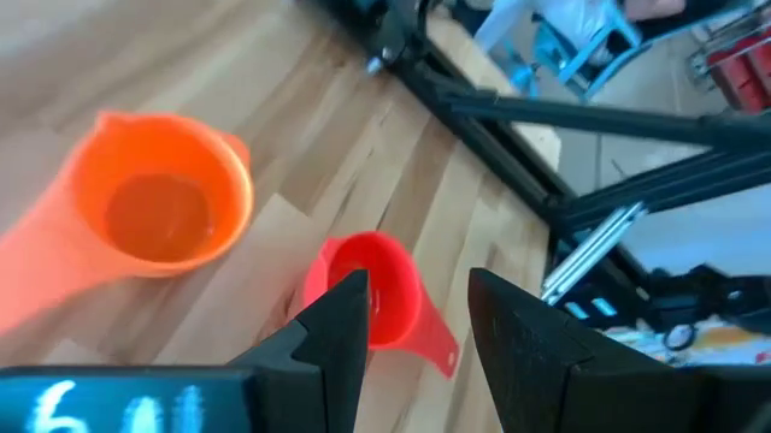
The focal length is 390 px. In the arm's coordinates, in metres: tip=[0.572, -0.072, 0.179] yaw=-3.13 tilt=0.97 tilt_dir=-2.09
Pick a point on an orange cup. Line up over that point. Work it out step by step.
Orange cup: at (140, 212)
Where the gripper would land: (231, 352)
Gap right in the picture ≈ -0.069 m
Gap up in the picture ≈ 0.076 m
Picture right, in the arm's axes = (cos(yaw), sin(yaw)) = (cos(-3.13), sin(-3.13)) = (-1.000, -0.012)
Picture up, in the arm's axes = (-sin(yaw), cos(yaw)) = (0.012, -1.000)
Move = gap right × picture right + gap up × picture up = -0.069 × (-1.000, -0.012) + 0.076 × (0.012, -1.000) = (0.070, -0.075) m
New position = tip + move = (0.572, -0.072) + (0.070, -0.075) = (0.642, -0.147) m
Distance to move = √(0.070² + (-0.075)²) = 0.103 m
Lined up before the move (within 0.02 m)? 0.103 ≥ 0.02, so no
